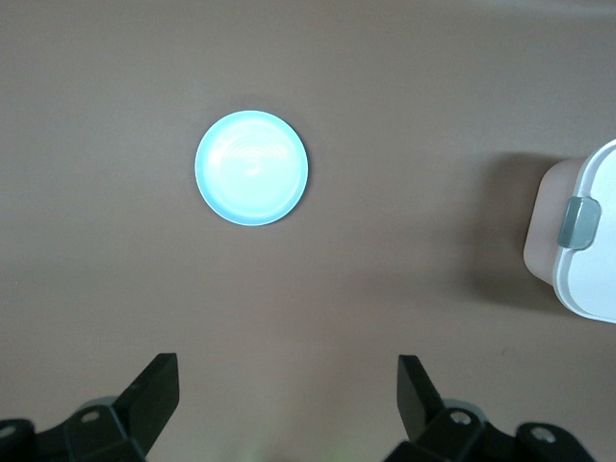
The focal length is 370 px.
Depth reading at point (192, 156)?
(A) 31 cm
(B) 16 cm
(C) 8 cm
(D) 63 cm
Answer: D
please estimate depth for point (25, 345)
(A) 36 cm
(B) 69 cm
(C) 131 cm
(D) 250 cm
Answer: B
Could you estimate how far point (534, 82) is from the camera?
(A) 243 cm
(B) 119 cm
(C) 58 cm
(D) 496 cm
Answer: C
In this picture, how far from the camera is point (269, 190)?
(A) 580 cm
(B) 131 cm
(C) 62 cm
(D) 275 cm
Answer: C
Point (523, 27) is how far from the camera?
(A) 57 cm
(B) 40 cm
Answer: A
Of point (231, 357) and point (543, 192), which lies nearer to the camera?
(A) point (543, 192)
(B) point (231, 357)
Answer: A
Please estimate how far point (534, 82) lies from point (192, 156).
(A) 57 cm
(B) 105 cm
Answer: A
